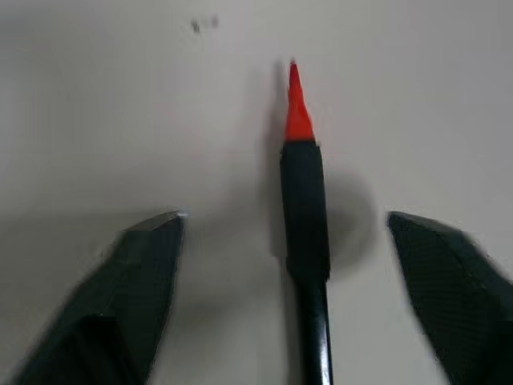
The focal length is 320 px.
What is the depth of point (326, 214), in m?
0.12
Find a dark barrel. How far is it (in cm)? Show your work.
Position in the image: (304, 217)
Opposite edges: (286, 264), (328, 261)
Apparent span = √((328 - 286)² + (264 - 261)²) = 42 px
Actual span ≈ 1.4 cm
Distance = focal length · actual span / apparent span = 320 · 1.4 / 42 = 10.7 cm
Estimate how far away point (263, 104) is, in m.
0.12
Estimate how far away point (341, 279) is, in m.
0.11
